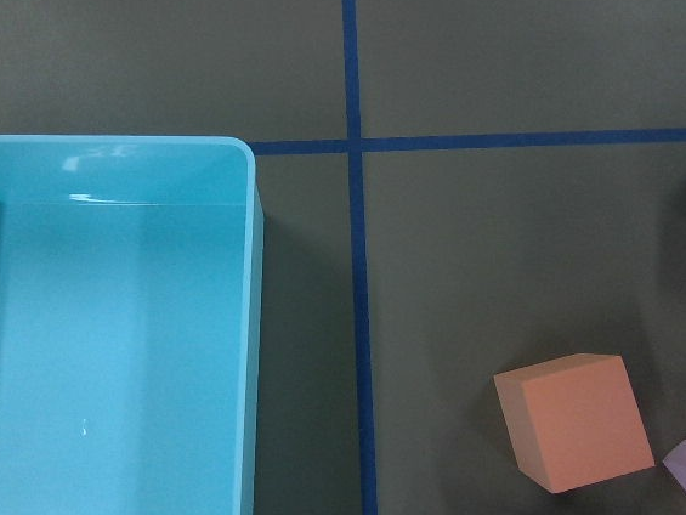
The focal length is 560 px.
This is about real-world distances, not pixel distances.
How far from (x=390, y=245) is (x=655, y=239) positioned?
0.185m

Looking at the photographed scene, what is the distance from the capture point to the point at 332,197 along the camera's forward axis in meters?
0.398

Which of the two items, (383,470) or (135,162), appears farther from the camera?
(383,470)

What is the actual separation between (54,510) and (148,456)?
0.218ft

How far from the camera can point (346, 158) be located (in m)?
0.403

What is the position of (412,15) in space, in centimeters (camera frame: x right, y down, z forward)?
(5.2, -18.1, 42.2)

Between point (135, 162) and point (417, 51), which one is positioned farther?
point (417, 51)

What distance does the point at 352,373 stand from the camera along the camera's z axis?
37.8 centimetres

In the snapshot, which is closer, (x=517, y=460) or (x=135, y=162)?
(x=135, y=162)

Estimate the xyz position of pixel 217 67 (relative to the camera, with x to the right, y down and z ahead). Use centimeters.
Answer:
(-9.2, -13.9, 41.2)

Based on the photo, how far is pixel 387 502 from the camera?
36.4cm

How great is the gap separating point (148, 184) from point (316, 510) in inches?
9.25

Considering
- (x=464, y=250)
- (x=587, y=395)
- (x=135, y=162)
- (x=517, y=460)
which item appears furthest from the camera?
(x=464, y=250)

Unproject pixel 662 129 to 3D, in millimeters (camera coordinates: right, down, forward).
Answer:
(232, -93, 409)

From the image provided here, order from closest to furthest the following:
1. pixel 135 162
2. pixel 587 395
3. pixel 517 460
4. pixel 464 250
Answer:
1. pixel 587 395
2. pixel 135 162
3. pixel 517 460
4. pixel 464 250

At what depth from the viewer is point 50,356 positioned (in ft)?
1.210

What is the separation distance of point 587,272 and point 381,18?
0.237 m

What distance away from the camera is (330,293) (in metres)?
0.387

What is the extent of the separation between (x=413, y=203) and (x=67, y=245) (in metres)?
0.239

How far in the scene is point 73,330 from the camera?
0.372 meters

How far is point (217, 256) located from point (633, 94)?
1.058 feet

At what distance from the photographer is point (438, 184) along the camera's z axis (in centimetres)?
40.1

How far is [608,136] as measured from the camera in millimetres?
408
